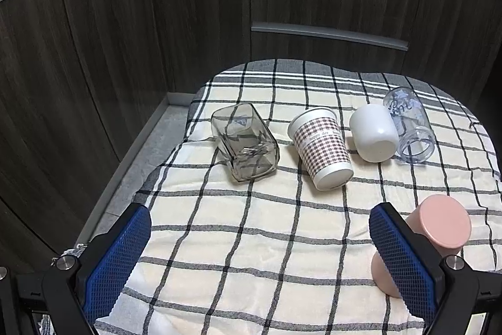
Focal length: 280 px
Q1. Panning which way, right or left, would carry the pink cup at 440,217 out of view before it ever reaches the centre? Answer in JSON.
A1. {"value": "left"}

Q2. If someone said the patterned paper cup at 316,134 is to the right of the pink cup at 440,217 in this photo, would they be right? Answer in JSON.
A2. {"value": "no"}

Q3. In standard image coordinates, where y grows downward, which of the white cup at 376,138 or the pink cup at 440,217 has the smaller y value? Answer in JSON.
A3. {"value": "the white cup"}

